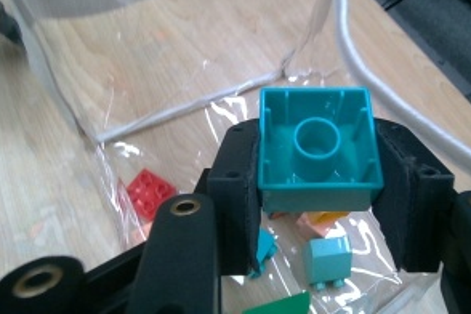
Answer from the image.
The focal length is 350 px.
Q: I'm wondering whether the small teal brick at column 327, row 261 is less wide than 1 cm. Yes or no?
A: No.
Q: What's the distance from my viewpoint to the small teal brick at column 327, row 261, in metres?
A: 0.26 m.
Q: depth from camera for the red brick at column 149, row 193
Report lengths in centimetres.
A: 27 cm.
